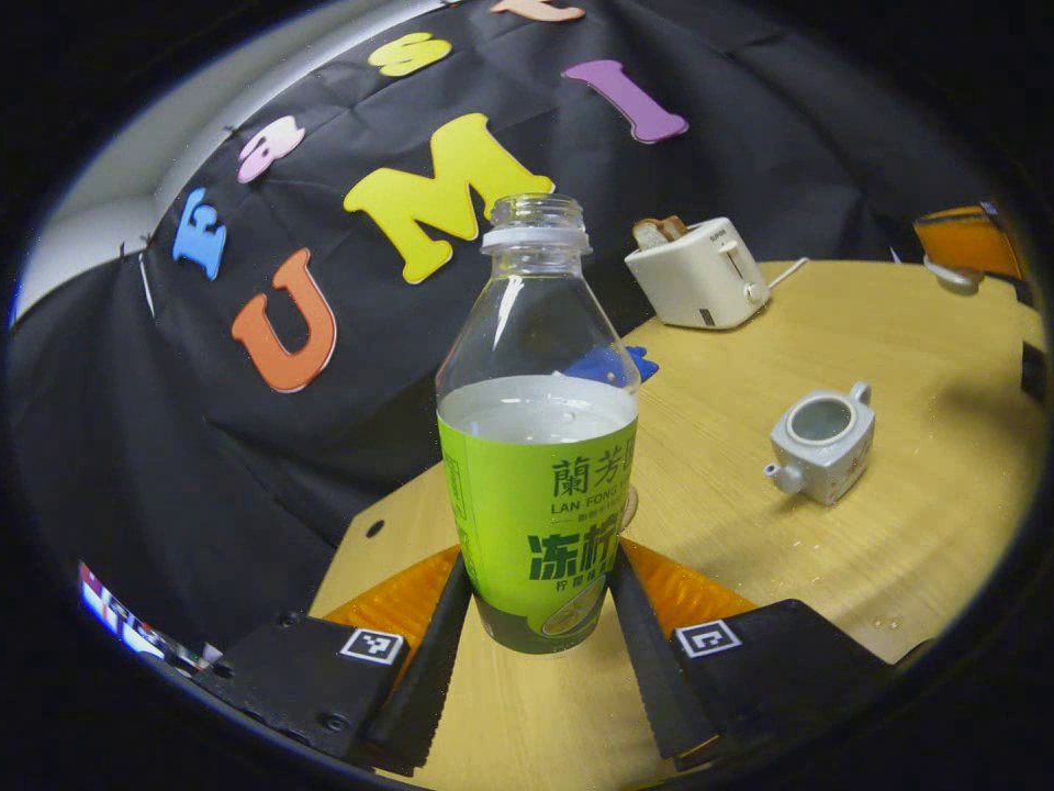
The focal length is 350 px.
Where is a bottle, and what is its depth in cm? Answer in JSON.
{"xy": [536, 377], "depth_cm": 8.5}
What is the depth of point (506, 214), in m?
0.086
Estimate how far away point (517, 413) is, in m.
0.084
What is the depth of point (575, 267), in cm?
9.2
